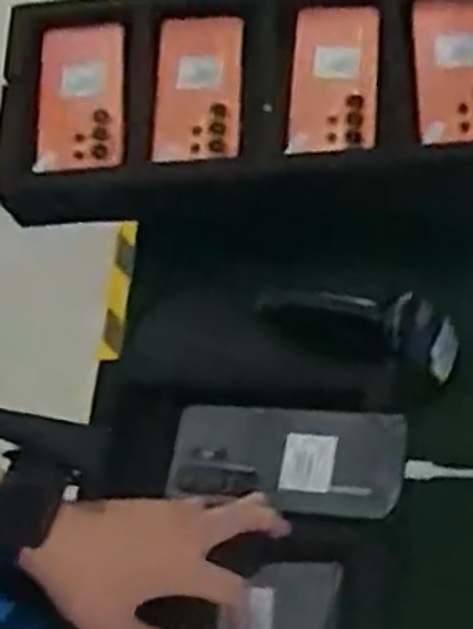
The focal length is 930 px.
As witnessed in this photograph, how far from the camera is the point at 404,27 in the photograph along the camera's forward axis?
92.2 centimetres

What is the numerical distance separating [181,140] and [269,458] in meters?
0.33

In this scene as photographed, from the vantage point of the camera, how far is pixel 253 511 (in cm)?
61.7

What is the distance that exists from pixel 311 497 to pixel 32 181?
407 mm

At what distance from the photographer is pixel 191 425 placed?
0.69 m

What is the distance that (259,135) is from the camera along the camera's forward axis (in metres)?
0.86

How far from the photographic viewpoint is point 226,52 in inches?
36.47

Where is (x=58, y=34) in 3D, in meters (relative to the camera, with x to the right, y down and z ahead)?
(-0.165, -0.262, 0.938)

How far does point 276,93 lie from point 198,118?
0.253 feet

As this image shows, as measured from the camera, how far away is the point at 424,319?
0.77 m

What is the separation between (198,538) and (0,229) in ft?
5.54

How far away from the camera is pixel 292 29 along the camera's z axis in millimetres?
944

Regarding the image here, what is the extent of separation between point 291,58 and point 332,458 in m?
0.43

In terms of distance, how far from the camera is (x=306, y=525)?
0.63 metres

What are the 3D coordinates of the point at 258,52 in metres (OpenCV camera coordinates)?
(0.023, -0.249, 0.931)

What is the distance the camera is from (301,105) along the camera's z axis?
87.6 centimetres

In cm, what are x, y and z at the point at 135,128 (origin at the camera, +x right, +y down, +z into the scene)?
(-8.9, -16.5, 87.7)
